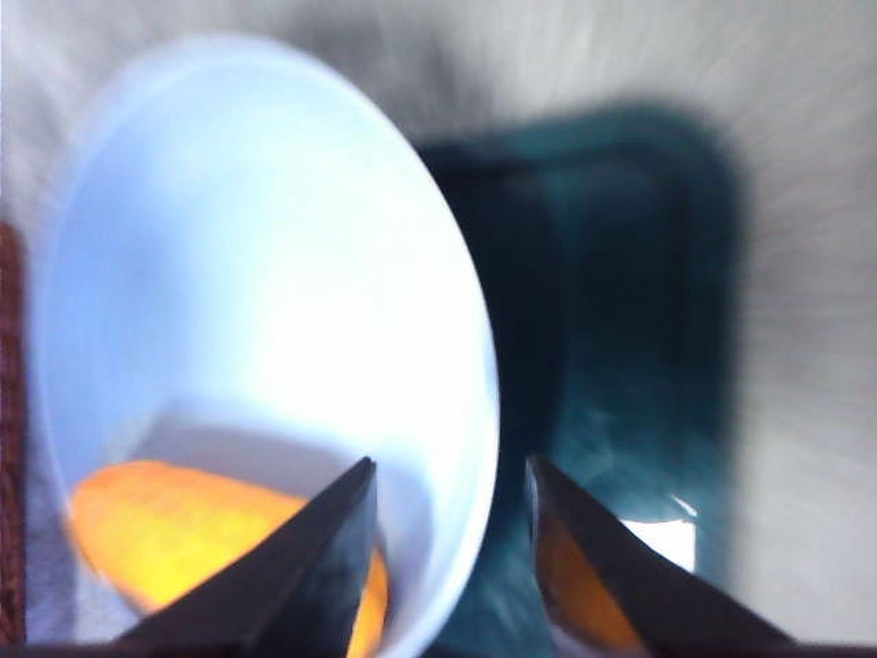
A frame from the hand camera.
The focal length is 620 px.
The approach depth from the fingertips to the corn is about 4.9 centimetres.
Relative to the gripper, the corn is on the left.
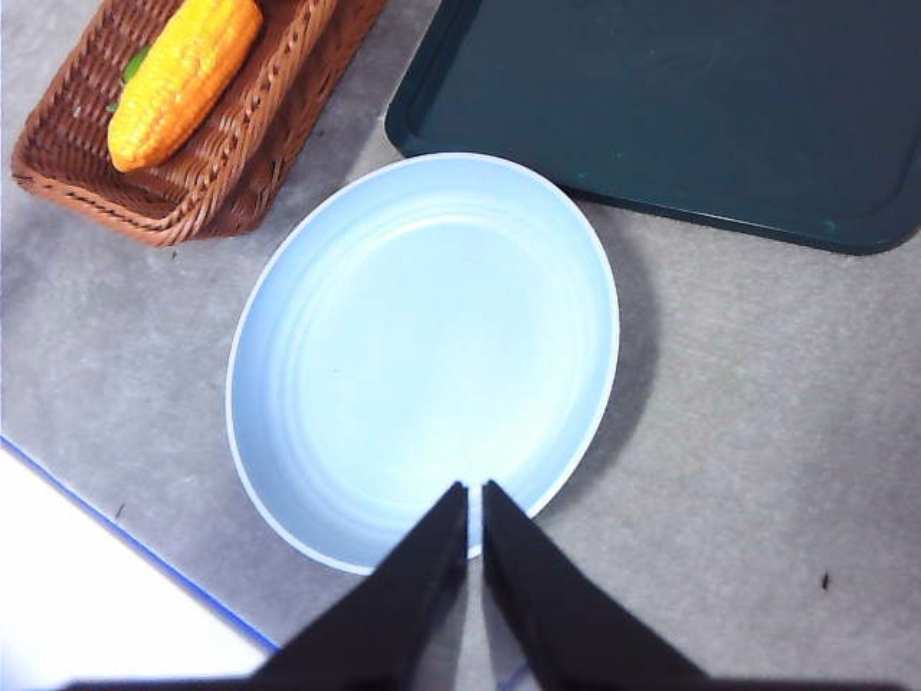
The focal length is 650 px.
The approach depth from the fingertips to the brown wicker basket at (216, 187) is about 22.6 centimetres.
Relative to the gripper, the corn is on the left.
